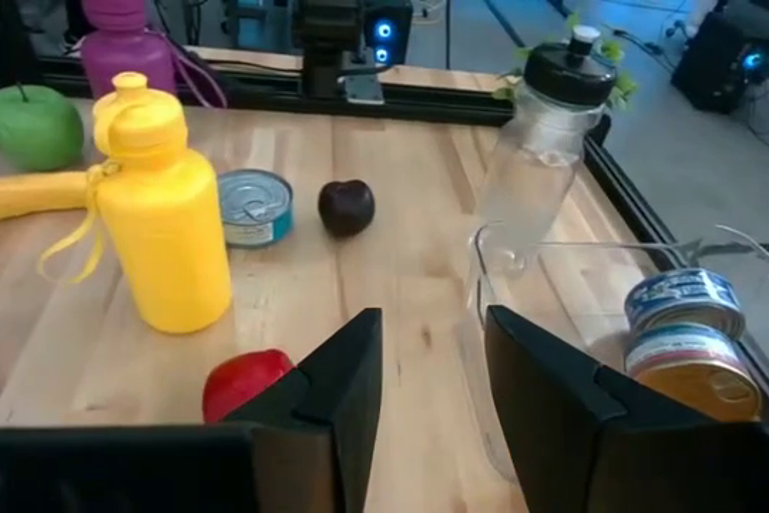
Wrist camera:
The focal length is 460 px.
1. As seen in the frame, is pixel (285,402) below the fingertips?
Yes.
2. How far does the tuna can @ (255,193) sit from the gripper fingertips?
About 37.9 cm.
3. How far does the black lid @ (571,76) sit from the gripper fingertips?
About 28.6 cm.
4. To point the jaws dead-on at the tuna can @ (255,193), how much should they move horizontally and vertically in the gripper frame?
Left by 15.2 cm, down by 4.7 cm.
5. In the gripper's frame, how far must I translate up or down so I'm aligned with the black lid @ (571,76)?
Up by 5.8 cm.
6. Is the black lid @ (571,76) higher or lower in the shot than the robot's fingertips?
Higher.
